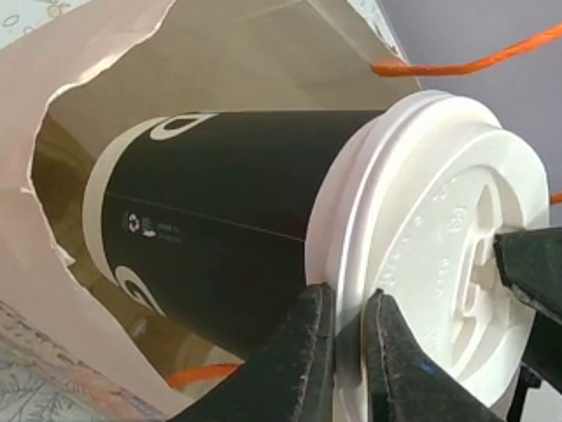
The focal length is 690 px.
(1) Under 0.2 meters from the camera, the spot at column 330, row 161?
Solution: Yes
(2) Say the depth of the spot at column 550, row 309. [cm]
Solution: 17 centimeters
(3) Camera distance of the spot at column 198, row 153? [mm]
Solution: 199 millimeters
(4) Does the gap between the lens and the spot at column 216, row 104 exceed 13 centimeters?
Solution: Yes
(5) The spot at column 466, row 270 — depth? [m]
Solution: 0.17 meters
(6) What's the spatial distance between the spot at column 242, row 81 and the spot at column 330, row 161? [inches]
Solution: 5 inches
